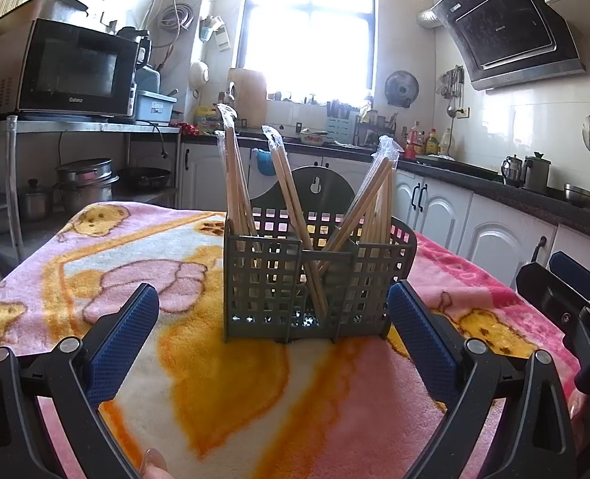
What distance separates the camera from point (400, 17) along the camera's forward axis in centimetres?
173.2

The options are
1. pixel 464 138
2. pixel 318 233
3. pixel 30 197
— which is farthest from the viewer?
pixel 464 138

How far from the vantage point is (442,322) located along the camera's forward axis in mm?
86

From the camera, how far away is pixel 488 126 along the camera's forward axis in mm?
1330

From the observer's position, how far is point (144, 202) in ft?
3.822

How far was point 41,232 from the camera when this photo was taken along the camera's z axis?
2.065 feet

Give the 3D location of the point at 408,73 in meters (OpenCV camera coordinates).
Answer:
(0.947, -1.292, 1.856)

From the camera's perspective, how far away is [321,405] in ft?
0.641

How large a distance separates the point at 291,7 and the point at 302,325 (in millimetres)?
2542

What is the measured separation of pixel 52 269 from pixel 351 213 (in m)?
0.385

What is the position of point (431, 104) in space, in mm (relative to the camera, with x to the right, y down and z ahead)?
(1160, -1073, 1939)

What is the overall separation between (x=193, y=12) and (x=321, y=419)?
2228mm

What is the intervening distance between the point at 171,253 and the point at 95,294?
0.516 feet

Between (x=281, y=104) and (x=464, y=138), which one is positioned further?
(x=281, y=104)

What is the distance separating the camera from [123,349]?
7.5 centimetres

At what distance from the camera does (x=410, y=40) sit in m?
1.792

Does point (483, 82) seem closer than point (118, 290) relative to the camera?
No

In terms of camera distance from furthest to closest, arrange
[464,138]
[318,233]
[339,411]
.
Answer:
[464,138]
[318,233]
[339,411]

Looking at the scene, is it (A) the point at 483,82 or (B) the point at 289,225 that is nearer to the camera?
(B) the point at 289,225

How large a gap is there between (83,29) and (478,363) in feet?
3.137

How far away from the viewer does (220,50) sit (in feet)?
5.863

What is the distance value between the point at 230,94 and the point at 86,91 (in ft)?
3.829

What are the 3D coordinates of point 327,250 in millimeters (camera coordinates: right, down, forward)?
(30, 10, 266)
